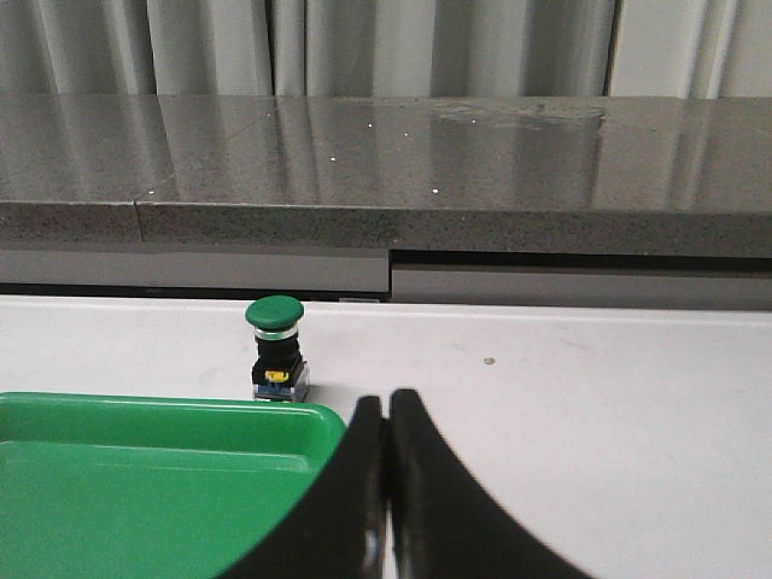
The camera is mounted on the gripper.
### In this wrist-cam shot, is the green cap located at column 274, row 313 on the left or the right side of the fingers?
Left, no doubt.

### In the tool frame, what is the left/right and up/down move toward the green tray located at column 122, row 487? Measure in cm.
It's 15.8 centimetres to the left and 17.1 centimetres down.

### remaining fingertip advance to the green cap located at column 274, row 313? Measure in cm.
About 25.6 centimetres, forward only.

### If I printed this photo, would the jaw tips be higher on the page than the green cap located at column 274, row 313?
No.

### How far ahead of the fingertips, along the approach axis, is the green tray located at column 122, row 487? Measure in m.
About 0.188 metres, forward only.

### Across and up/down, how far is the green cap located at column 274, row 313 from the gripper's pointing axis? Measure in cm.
In the gripper's own frame, pointing the fingers straight at the green cap located at column 274, row 313 calls for a shift of 7.5 centimetres to the left and 8.8 centimetres down.

